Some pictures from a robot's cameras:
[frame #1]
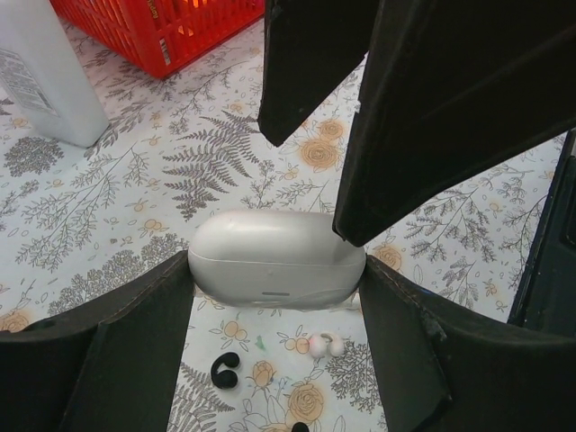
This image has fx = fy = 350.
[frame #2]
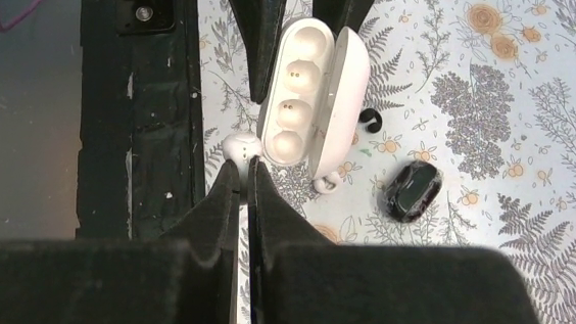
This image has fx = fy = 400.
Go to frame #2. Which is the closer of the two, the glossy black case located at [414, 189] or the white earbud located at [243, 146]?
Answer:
white earbud
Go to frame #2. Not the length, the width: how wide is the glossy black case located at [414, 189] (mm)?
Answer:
40
